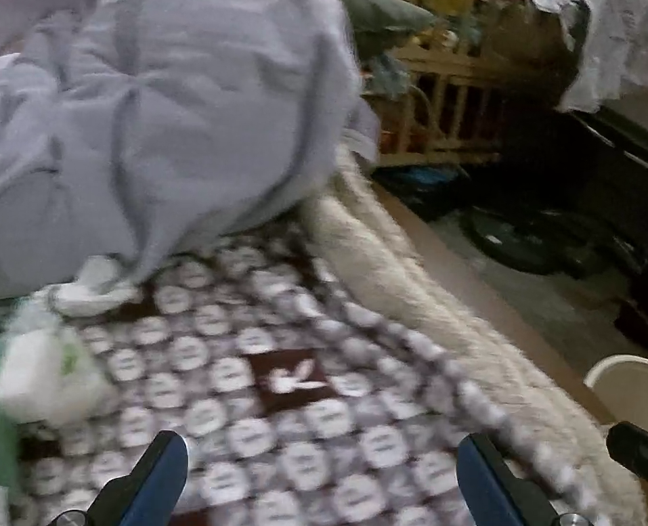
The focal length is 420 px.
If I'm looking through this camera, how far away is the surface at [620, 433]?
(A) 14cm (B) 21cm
A
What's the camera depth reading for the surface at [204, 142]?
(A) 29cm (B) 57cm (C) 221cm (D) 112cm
A
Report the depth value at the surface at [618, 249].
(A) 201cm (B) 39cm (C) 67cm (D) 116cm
D
